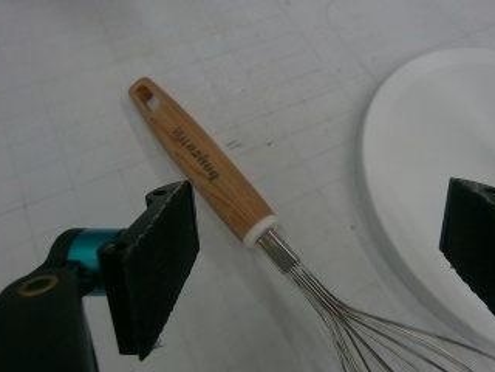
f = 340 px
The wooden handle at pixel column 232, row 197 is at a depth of 15.7 cm.
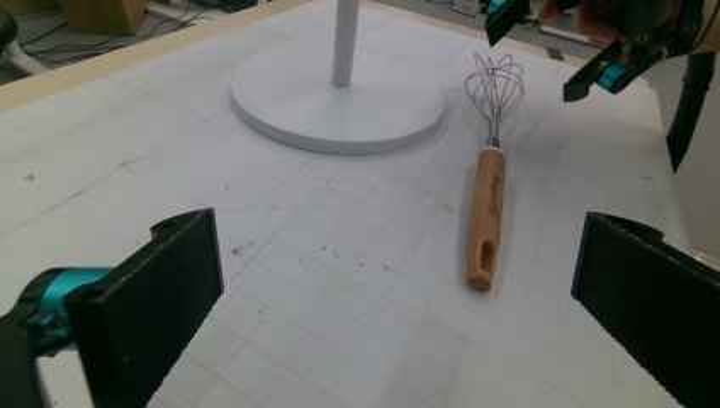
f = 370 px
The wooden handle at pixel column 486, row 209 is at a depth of 23.9 cm.
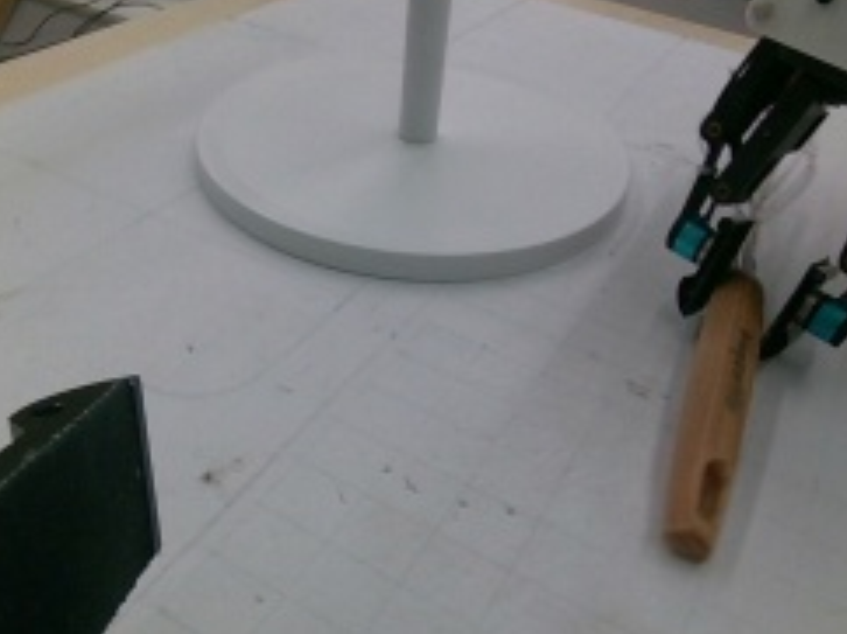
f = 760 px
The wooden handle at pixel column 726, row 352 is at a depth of 25.7 cm.
